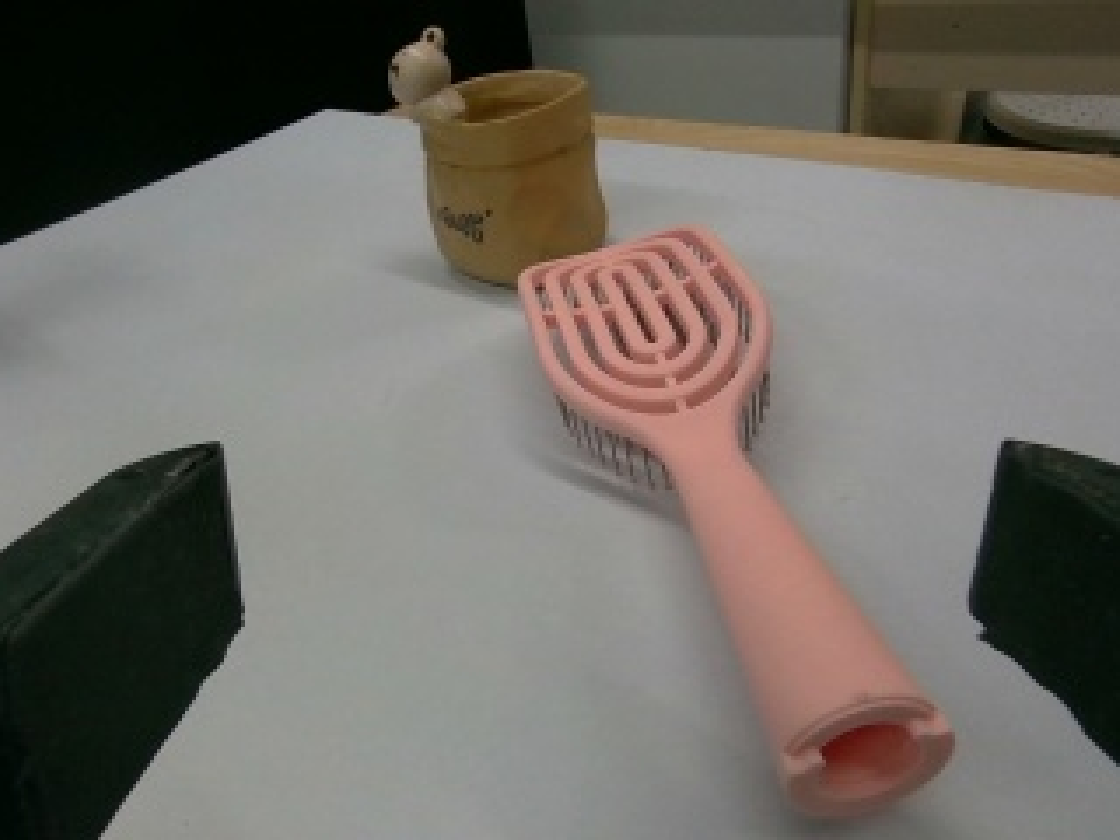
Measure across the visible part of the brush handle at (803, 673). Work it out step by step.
Actual size: about 7.0 cm
Opposite edges: (691, 525), (895, 796)
Apparent size = sqrt((895 - 691)^2 + (796 - 525)^2) = 339 px
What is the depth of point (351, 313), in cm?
35.9
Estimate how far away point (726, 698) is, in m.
0.173
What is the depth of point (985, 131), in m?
1.779
